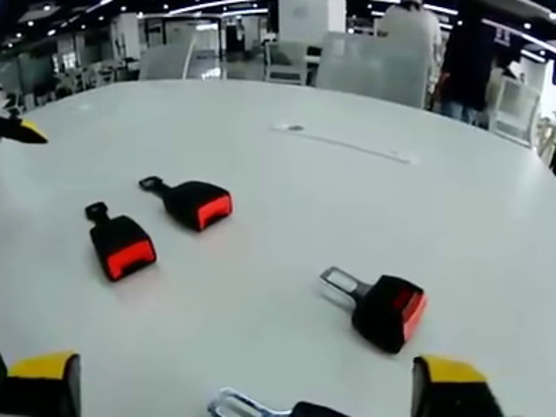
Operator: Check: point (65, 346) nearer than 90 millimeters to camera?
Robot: No.
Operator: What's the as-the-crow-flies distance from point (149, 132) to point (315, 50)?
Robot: About 3783 millimeters.
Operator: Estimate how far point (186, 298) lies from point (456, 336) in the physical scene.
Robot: About 226 millimeters.
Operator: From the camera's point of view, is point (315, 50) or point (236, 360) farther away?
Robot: Point (315, 50).
